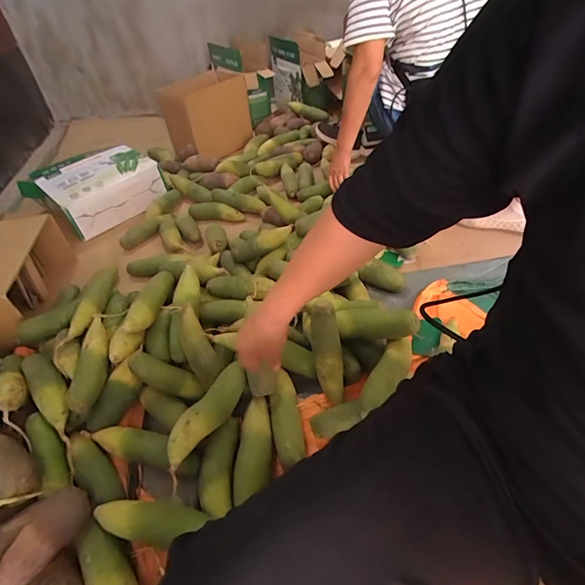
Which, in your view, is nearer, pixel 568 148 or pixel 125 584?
pixel 568 148

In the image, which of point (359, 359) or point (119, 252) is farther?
point (119, 252)

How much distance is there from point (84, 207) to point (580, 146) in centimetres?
137.5

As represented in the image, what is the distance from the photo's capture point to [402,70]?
1041 millimetres

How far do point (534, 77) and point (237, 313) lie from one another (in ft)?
2.386

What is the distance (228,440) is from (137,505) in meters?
0.169

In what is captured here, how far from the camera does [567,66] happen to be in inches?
6.30

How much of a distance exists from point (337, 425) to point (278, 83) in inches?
74.31

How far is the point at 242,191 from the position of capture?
1363 mm

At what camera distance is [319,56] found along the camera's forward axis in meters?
1.844

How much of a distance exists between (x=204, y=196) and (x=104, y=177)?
13.56 inches

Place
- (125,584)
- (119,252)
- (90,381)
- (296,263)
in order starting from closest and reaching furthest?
(296,263), (125,584), (90,381), (119,252)

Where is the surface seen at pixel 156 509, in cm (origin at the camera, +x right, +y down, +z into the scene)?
(-20.7, 33.2, 55.5)

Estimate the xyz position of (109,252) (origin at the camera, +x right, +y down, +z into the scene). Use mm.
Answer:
(-603, -133, 1198)

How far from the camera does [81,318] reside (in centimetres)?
79.7

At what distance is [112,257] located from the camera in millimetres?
1187

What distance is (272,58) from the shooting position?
1956 millimetres

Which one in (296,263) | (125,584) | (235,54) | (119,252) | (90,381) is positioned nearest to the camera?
(296,263)

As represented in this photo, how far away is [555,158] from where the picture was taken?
17.8cm

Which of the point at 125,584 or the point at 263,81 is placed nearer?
the point at 125,584

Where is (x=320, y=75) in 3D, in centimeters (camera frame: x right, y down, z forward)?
(14.1, -108.5, 181.6)

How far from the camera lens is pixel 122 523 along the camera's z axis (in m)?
0.546

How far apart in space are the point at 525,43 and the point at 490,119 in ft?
0.119
